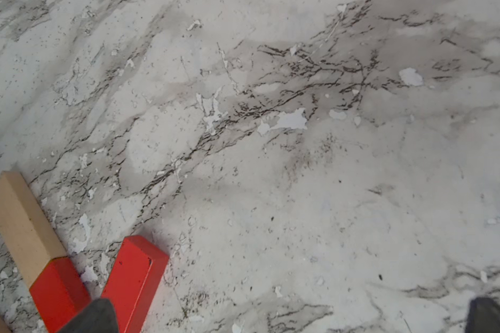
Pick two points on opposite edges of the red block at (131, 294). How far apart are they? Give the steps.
Real span ~ 3.1 cm
Edges: (106, 284), (150, 303)
Span in pixels = sqrt((150 - 106)**2 + (303 - 284)**2) = 48 px
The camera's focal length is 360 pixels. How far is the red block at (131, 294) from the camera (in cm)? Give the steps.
Distance from the camera = focal length * real span / span in pixels = 360 * 3.1 / 48 = 23.2 cm
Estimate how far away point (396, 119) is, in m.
0.20
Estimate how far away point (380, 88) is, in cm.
20.8
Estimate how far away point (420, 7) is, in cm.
20.7
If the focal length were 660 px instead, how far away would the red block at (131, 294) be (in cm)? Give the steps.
Distance from the camera = focal length * real span / span in pixels = 660 * 3.1 / 48 = 42.6 cm
